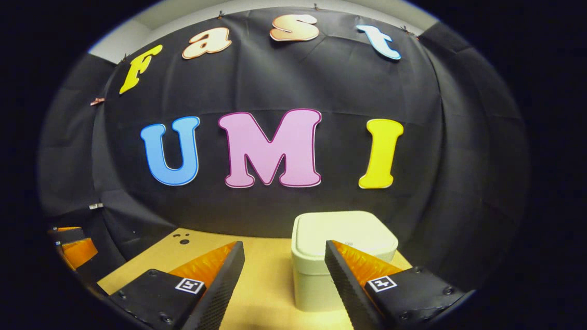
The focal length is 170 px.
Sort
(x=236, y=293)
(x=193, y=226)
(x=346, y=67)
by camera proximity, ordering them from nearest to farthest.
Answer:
1. (x=236, y=293)
2. (x=346, y=67)
3. (x=193, y=226)

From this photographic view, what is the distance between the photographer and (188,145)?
0.529 metres

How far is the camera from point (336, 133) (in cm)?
53.7

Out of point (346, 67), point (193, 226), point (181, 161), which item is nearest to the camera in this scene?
point (346, 67)

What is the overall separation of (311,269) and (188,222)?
71.6cm

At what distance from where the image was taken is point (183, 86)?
472mm

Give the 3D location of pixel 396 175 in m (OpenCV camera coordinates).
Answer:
(0.413, 0.043, 0.579)

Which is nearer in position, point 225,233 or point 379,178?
point 379,178

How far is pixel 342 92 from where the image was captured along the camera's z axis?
0.501 metres

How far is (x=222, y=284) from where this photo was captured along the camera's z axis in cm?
6.8

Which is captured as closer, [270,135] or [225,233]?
[270,135]

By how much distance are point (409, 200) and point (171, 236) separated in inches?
47.53

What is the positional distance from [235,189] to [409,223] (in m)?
0.831

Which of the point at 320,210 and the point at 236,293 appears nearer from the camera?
the point at 236,293

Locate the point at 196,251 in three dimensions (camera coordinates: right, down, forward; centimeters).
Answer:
(-42.4, 43.1, 55.1)

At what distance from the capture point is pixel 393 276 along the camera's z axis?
6.1 centimetres

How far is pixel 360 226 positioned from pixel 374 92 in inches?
19.63

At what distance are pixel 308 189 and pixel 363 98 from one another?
0.420 meters

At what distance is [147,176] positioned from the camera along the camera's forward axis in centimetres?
53.8

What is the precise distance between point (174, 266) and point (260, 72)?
0.896 meters

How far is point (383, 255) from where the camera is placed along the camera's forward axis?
20.9 centimetres

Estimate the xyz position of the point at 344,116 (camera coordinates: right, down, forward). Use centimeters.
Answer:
(17.1, -18.5, 52.0)

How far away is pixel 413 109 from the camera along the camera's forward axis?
1.655 feet
